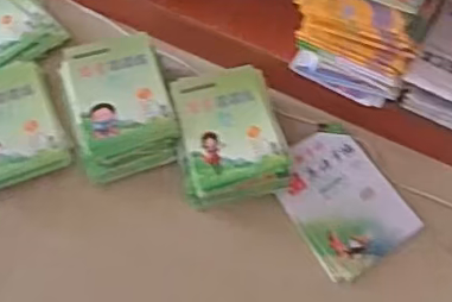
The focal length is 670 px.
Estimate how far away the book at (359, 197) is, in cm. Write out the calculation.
Edge pixels: (298, 142), (383, 259)
True size ≈ 31.5 cm
Size in pixels = √((383 − 298)² + (259 − 142)²) = 145 px
Distance = focal length × true size ÷ size in pixels = 670 × 31.5 ÷ 145 = 145.6 cm
